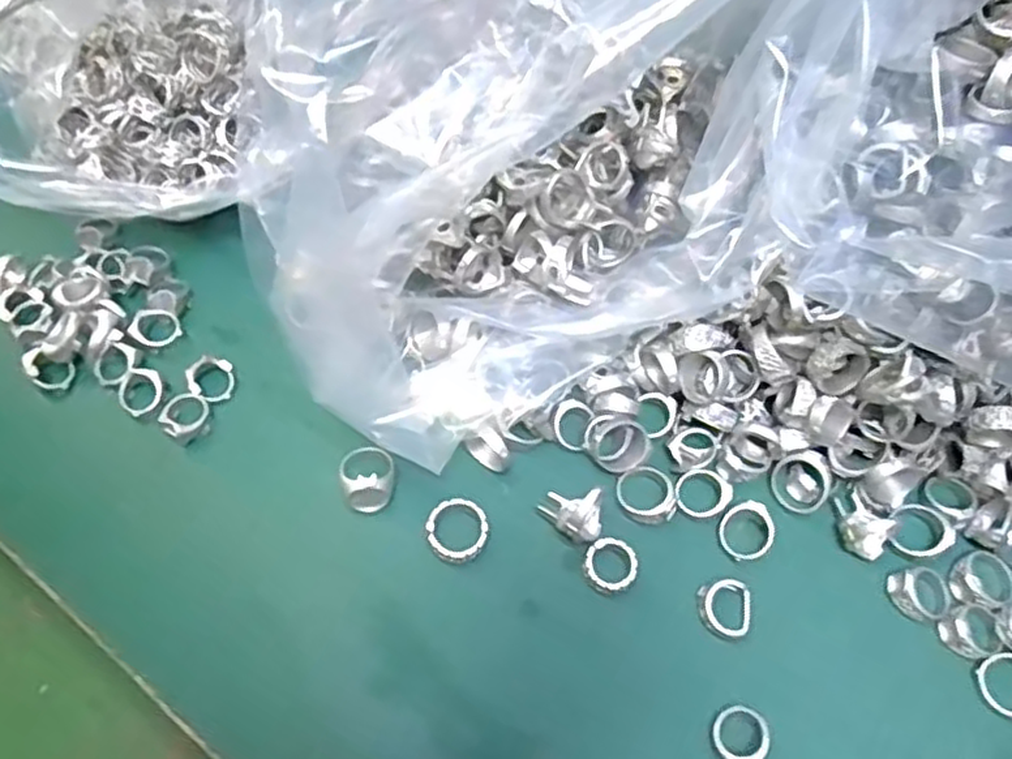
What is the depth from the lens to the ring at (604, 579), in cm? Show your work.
Edge pixels: (582, 565), (639, 565)
True size across the line of sight: about 2.5 cm
Apparent size = 639 - 582 = 57 px
Focal length: about 800 px
Distance = focal length * true size / apparent size = 800 * 2.5 / 57 = 35.1 cm
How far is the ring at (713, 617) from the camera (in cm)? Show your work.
Edge pixels: (724, 578), (724, 639)
True size across the line of sight: about 2.6 cm
Apparent size = 639 - 578 = 61 px
Distance = focal length * true size / apparent size = 800 * 2.6 / 61 = 34.1 cm
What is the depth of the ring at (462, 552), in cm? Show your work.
Edge pixels: (457, 497), (457, 564)
True size across the line of sight: about 2.9 cm
Apparent size = 564 - 497 = 67 px
Distance = focal length * true size / apparent size = 800 * 2.9 / 67 = 34.6 cm
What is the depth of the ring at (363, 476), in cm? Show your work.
Edge pixels: (367, 446), (366, 514)
True size across the line of sight: about 3.1 cm
Apparent size = sqrt((367 - 366)^2 + (514 - 446)^2) = 68 px
Distance = focal length * true size / apparent size = 800 * 3.1 / 68 = 36.5 cm
